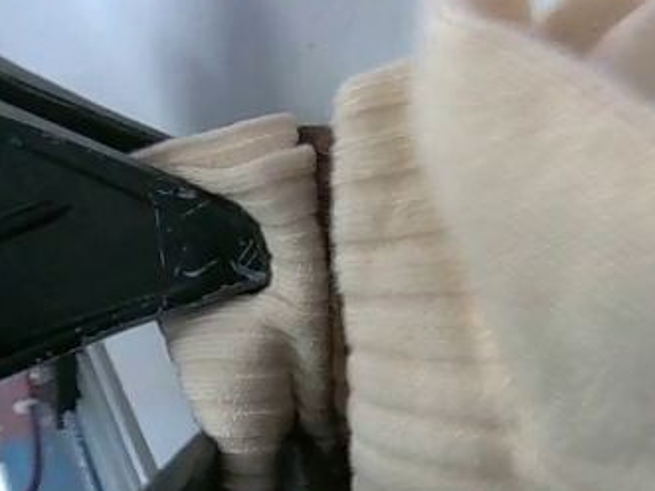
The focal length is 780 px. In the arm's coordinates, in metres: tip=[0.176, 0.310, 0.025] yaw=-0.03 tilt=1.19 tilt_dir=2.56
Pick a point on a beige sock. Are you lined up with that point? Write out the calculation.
Beige sock: at (254, 357)
Spot straight below the gripper: (331, 434)
Gap right in the picture ≈ 0.008 m (measured parallel to the ground, though from here the point appears left of the landing spot)
Gap up in the picture ≈ 0.023 m
Picture right, in the arm's axes = (cos(yaw), sin(yaw)) = (cos(-0.03), sin(-0.03)) = (1.000, -0.030)
Picture up, in the arm's axes = (-sin(yaw), cos(yaw)) = (0.030, 1.000)
Move = gap right × picture right + gap up × picture up = 0.008 × (1.000, -0.030) + 0.023 × (0.030, 1.000) = (0.009, 0.023) m
New position = tip + move = (0.176, 0.310) + (0.009, 0.023) = (0.185, 0.333) m
Distance to move = √(0.009² + 0.023²) = 0.025 m
Lined up (within 0.02 m)? 0.025 ≥ 0.02, so no
